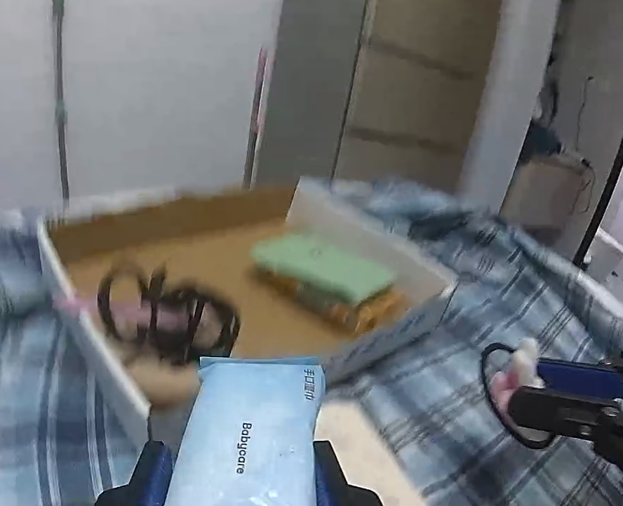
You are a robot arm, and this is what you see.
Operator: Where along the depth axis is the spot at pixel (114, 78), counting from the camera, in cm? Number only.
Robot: 115.3
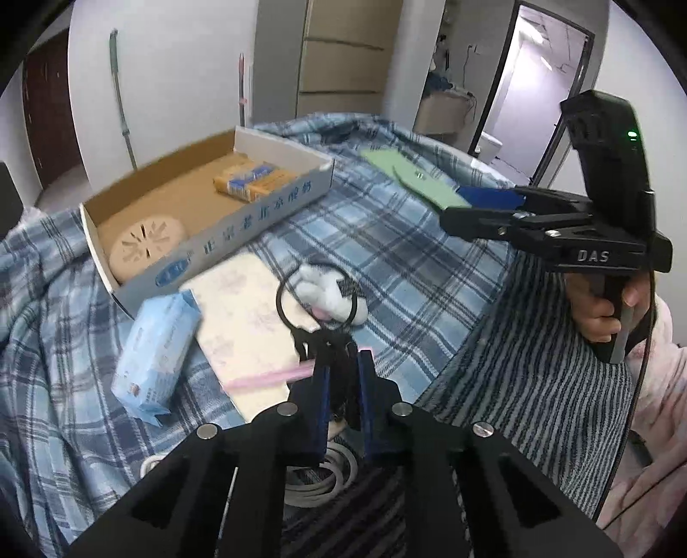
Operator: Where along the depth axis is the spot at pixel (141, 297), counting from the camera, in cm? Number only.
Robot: 14.3
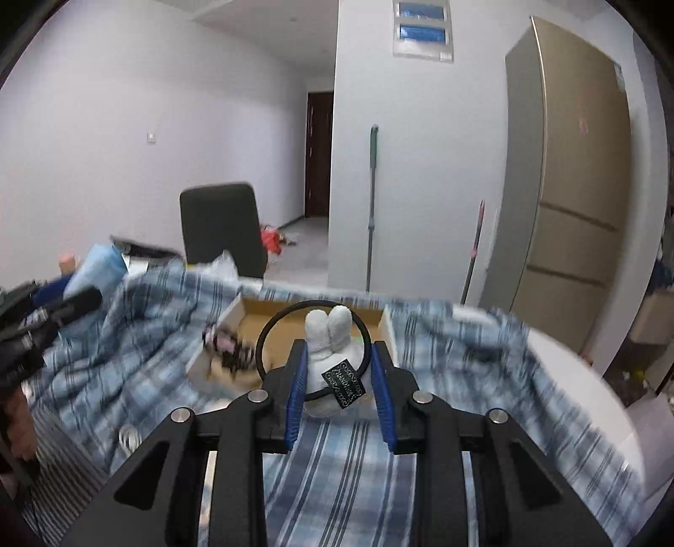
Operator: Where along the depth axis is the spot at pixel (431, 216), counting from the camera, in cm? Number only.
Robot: 128.4
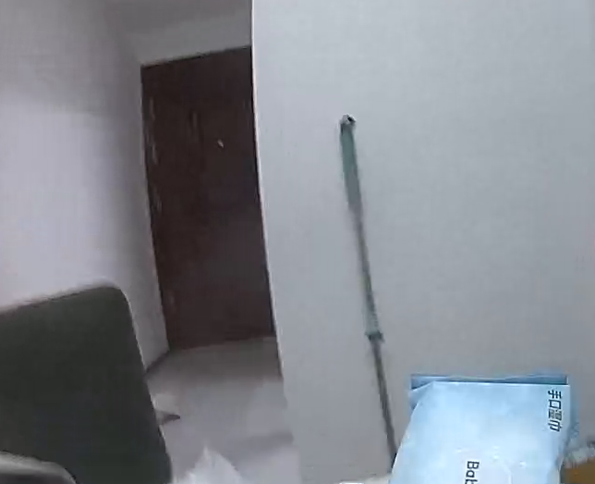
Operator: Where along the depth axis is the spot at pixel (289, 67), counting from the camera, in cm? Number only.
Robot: 143.8
